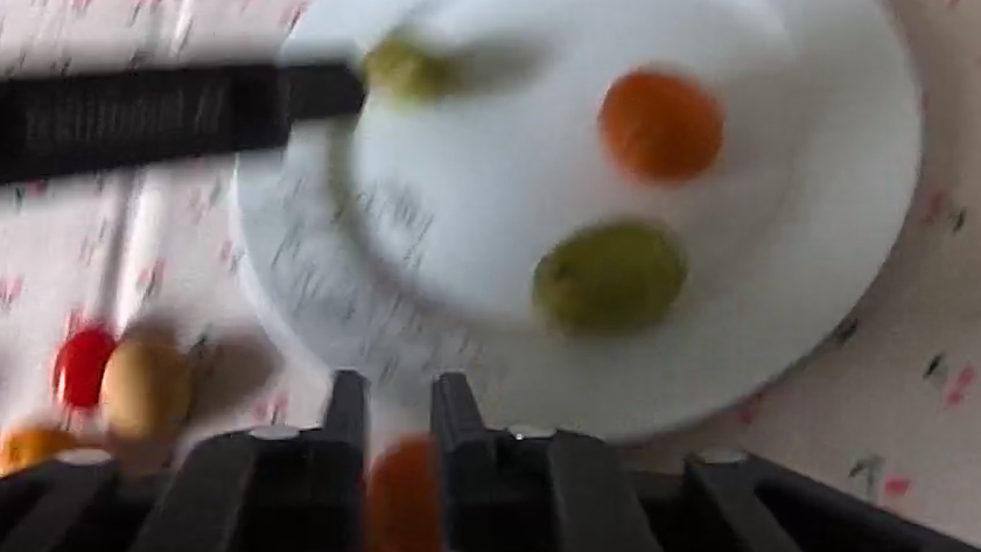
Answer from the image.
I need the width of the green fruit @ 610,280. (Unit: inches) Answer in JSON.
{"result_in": 1.4}
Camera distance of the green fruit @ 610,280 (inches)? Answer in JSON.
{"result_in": 7.7}
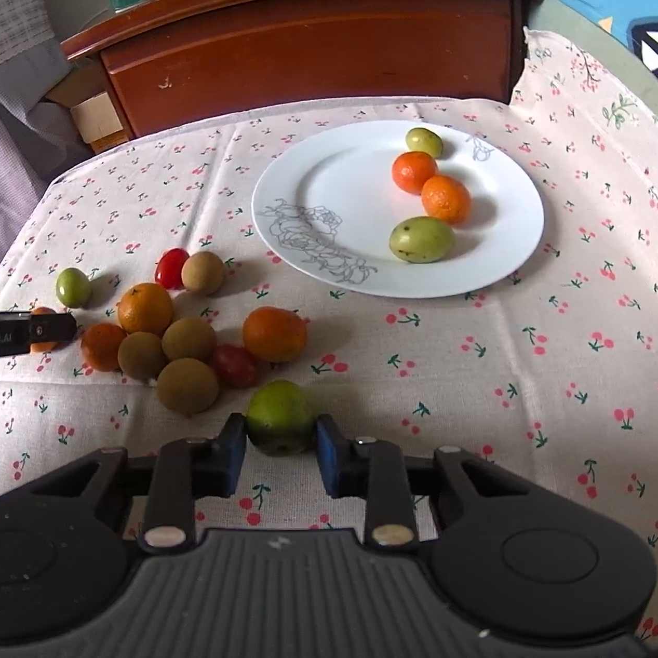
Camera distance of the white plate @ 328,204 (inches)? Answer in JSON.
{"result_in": 10.2}
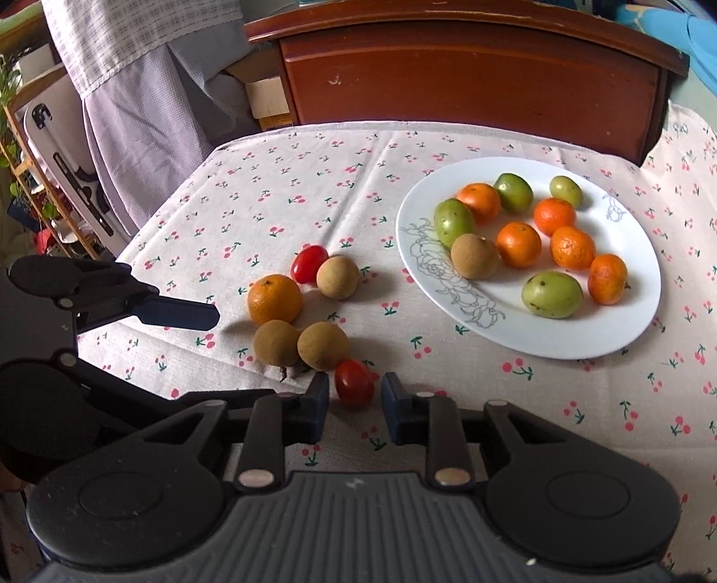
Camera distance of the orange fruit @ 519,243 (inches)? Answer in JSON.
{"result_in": 7.4}
